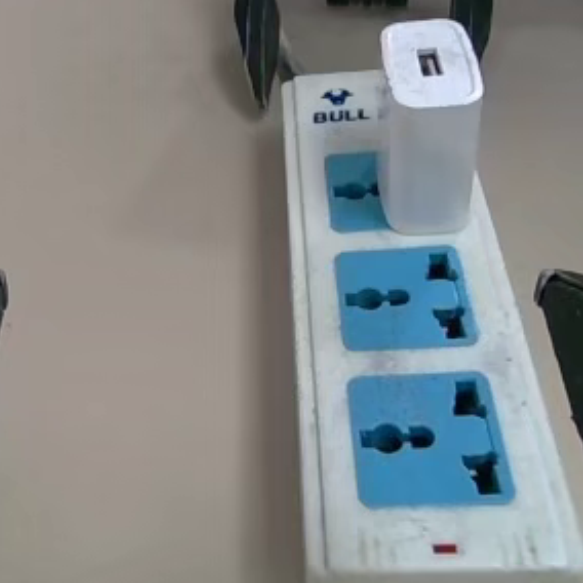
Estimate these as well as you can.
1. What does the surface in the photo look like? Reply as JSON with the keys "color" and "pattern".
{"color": "beige-grey", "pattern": "plain"}
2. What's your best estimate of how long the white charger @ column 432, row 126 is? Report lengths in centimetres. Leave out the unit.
5.7
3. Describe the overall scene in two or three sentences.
A white power strip with blue socket panels lies on a plain surface, with a white USB charger plugged in near its far end. Dark gripper parts are visible at the edges of the view.
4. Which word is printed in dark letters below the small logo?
BULL
